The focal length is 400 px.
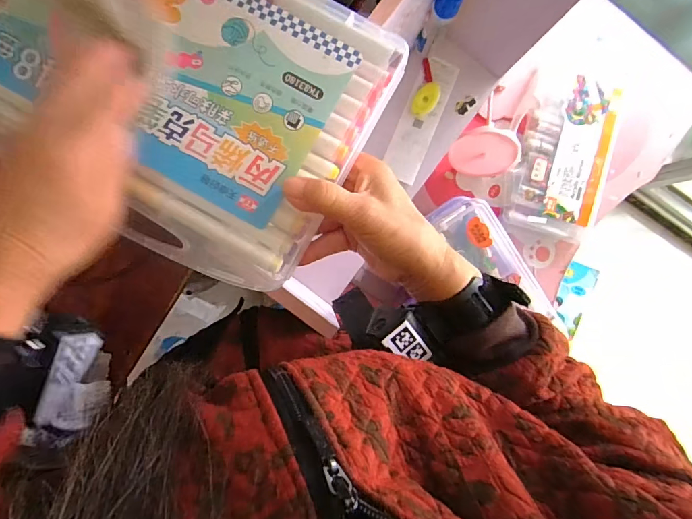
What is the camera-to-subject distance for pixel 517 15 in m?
0.425

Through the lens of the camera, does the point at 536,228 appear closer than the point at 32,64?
No

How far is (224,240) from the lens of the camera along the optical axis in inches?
10.48

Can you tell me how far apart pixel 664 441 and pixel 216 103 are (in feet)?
1.203

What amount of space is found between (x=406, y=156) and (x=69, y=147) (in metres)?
0.383

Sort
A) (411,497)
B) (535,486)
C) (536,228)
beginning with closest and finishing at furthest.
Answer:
(411,497)
(535,486)
(536,228)

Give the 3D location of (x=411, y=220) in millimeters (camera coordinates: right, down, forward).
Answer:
(43, -26, 263)

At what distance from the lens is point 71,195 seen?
0.721 ft

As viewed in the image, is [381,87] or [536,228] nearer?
[381,87]

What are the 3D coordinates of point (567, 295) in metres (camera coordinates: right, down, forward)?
(0.617, 0.101, 1.109)

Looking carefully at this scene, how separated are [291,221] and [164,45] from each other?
0.467ft

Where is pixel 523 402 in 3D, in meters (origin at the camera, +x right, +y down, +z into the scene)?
(0.122, 0.098, 0.274)

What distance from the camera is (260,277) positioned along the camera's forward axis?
0.269m

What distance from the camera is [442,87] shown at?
52.2 cm

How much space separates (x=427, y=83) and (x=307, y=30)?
0.296 metres

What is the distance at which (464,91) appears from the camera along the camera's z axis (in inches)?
20.96

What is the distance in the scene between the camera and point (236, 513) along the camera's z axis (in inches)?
6.08

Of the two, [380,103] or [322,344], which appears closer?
[380,103]

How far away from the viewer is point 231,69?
0.872 ft

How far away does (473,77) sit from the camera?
52.2 centimetres

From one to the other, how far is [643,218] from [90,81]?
6.447ft

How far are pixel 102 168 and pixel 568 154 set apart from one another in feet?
2.176

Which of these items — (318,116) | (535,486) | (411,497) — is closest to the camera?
(411,497)
